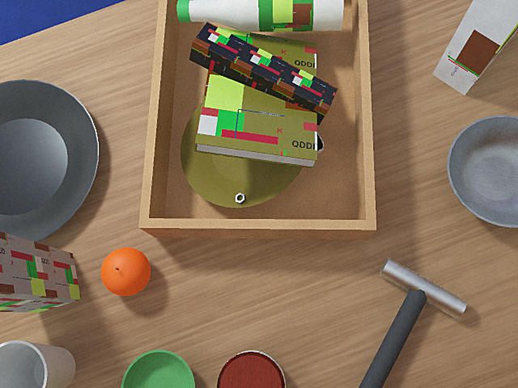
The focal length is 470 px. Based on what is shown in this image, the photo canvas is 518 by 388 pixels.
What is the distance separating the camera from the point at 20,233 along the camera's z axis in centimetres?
68.1

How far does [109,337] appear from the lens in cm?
64.8

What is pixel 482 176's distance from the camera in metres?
0.663

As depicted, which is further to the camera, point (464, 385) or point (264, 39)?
point (264, 39)

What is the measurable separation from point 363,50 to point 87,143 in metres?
0.420

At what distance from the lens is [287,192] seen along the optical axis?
67.9cm

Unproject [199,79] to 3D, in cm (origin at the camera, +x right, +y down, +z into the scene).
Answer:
(-9.2, -17.8, 73.6)

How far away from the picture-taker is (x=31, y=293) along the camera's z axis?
0.540 metres

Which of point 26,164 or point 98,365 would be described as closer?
point 98,365

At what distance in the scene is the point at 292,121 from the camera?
60.8 cm

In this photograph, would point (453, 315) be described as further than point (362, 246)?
No

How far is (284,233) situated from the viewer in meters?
0.621

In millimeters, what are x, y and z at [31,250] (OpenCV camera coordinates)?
(-273, 69, 570)

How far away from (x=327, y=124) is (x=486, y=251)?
0.918ft

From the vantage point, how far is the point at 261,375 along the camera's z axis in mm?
588

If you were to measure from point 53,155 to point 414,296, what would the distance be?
21.93 inches

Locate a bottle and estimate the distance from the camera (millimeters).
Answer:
(265, 14), 650 millimeters

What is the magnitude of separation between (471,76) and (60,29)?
0.644 metres

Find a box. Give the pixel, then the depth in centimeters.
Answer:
(260,70), 61.1 centimeters
